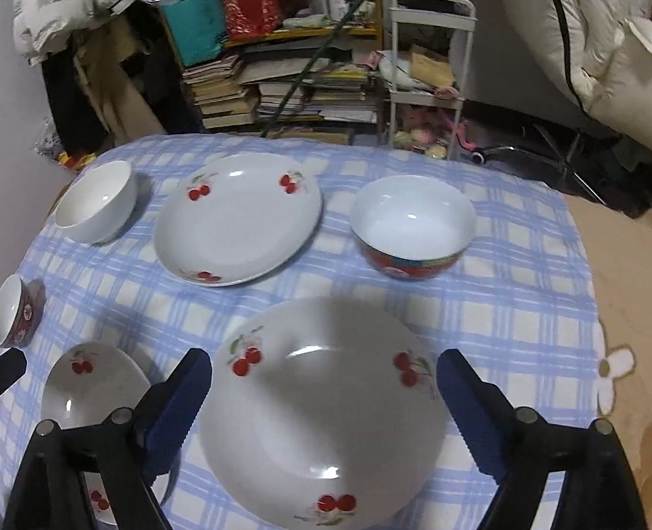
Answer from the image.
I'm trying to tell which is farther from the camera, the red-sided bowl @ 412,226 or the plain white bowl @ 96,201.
The plain white bowl.
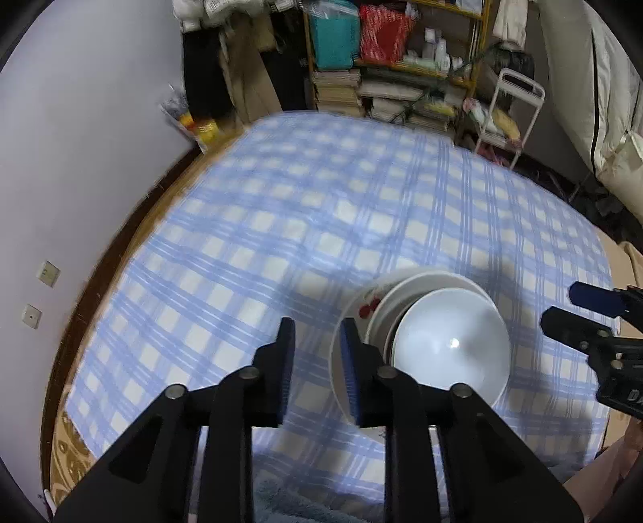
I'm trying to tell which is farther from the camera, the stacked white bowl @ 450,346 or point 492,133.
Point 492,133.
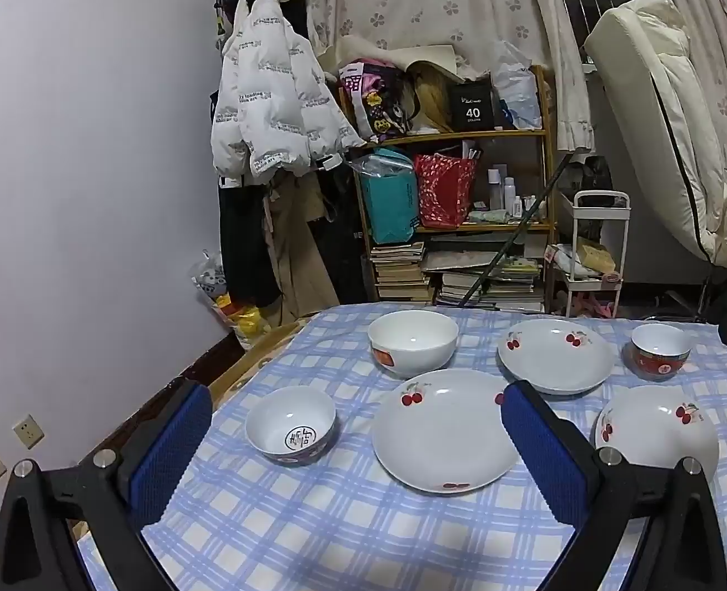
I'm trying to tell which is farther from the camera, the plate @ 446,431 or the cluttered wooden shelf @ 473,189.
The cluttered wooden shelf.
